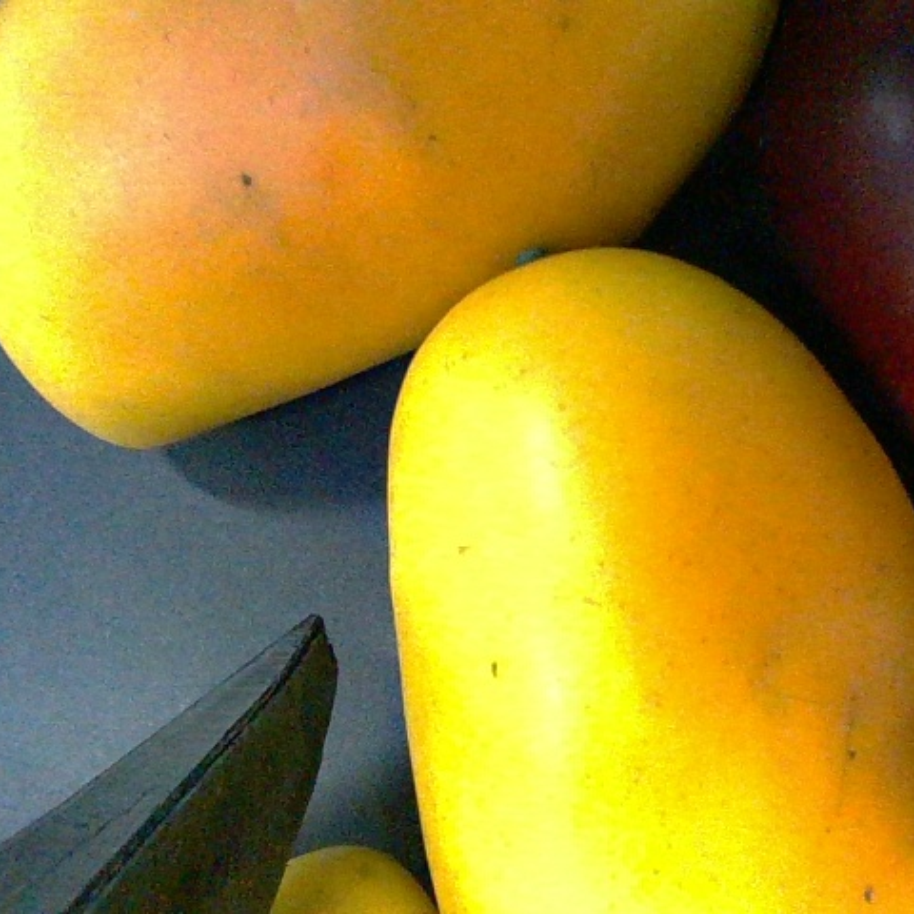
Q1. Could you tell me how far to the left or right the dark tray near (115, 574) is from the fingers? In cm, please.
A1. 8.4 centimeters left or so.

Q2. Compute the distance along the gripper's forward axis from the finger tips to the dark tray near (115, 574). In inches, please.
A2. That'd be 0.9 inches.

